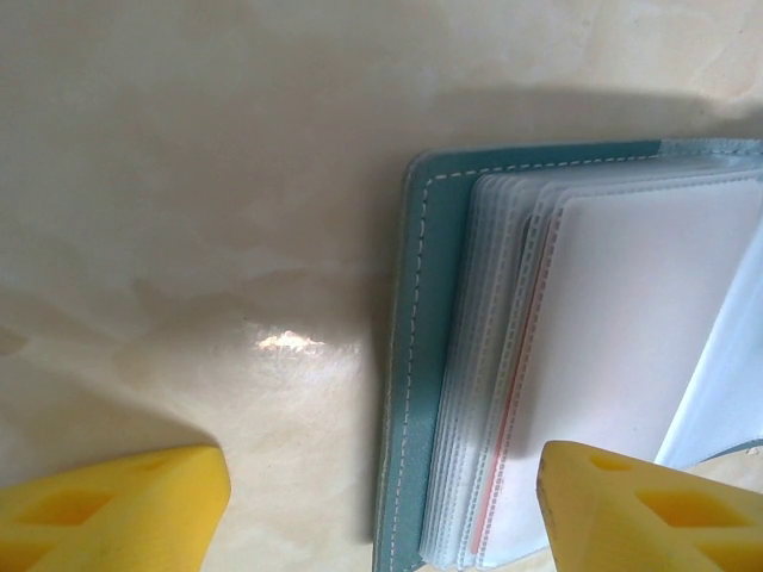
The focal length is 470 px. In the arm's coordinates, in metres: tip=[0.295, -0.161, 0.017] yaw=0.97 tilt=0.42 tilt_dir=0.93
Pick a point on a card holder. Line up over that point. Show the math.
Card holder: pixel (413, 358)
Where the gripper would land: (377, 461)
Offset right in the image ≈ 0.006 m
Offset up in the image ≈ 0.025 m
Image right, in the arm's axes = (cos(yaw), sin(yaw)) = (cos(0.97), sin(0.97)) = (0.565, 0.825)
Image up, in the arm's axes = (-sin(yaw), cos(yaw)) = (-0.825, 0.565)
Move = offset right · image right + offset up · image up = 0.006 · (0.565, 0.825) + 0.025 · (-0.825, 0.565) = (-0.017, 0.019) m
Goal = tip + move = (0.295, -0.161) + (-0.017, 0.019) = (0.278, -0.142) m
Distance to move = √((-0.017)² + 0.019²) = 0.025 m
Already lined up (within 0.02 m)? 0.025 ≥ 0.02, so no
